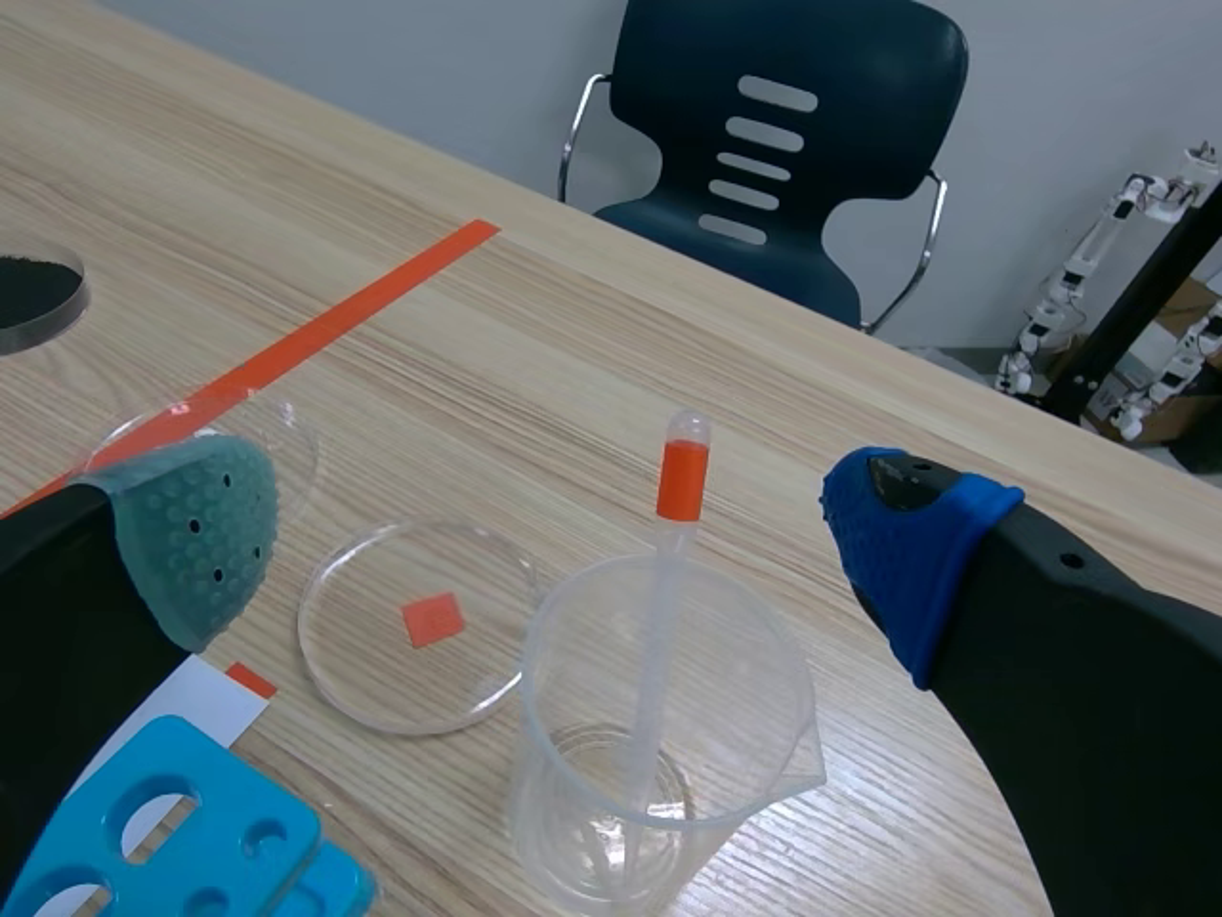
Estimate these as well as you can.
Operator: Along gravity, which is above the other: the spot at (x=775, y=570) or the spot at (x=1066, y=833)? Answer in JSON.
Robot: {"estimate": "spot at (x=1066, y=833)"}
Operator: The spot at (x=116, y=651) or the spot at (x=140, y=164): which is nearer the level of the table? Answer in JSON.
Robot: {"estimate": "spot at (x=140, y=164)"}
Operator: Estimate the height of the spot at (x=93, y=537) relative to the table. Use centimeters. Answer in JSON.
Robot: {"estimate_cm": 19.2}
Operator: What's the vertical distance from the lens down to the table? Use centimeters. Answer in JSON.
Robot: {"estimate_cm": 26.5}
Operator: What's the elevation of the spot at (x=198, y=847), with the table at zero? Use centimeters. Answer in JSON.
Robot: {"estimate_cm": 7.4}
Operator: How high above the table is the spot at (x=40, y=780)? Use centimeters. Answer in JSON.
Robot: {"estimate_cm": 17.7}
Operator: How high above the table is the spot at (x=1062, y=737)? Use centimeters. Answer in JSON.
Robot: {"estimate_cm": 20.1}
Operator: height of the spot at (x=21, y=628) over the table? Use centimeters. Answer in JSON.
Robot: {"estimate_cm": 19.1}
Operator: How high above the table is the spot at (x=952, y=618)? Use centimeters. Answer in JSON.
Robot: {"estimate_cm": 19.4}
